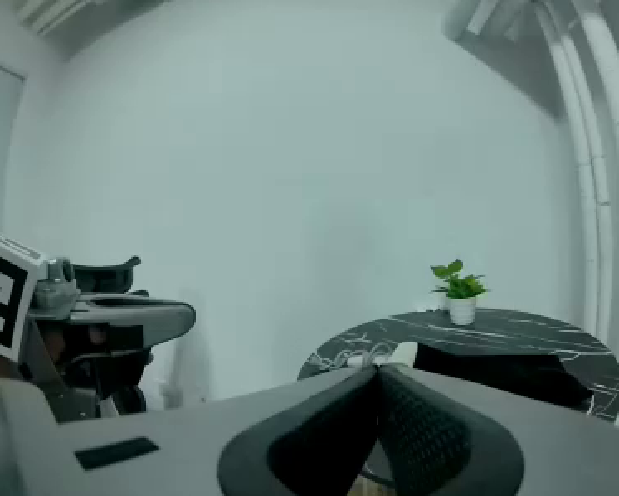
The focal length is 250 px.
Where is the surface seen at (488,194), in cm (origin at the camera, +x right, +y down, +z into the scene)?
(72.2, -22.8, 83.9)

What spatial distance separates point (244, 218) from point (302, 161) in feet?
1.100

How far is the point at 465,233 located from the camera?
0.871 m

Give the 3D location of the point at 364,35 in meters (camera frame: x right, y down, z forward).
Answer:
(0.189, -0.974, 0.930)

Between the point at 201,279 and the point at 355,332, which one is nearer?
the point at 355,332

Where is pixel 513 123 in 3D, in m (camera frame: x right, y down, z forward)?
(0.859, -0.571, 0.790)

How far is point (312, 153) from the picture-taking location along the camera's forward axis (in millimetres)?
1003

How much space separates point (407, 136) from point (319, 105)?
39.4 centimetres

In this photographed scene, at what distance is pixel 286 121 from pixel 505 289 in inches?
46.74

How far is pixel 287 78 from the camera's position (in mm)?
1018

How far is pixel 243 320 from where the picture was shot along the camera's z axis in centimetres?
110.6

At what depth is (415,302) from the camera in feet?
3.059

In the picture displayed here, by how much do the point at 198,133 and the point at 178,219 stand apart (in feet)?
1.312

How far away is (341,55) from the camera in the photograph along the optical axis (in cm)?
95.9

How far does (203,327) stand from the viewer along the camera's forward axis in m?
1.156

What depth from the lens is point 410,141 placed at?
90.8 cm

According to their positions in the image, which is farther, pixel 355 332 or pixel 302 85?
pixel 302 85

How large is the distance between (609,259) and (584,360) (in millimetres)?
421

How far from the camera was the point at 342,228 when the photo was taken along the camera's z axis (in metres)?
0.987

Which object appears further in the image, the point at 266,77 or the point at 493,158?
the point at 266,77

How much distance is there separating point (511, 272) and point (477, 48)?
3.531 ft
